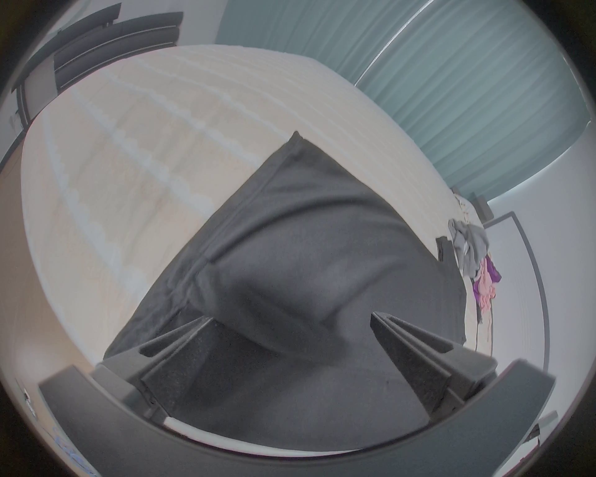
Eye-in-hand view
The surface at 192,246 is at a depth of 10.5 centimetres.
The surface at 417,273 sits 22.1 centimetres from the camera.
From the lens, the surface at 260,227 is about 13.1 centimetres away.
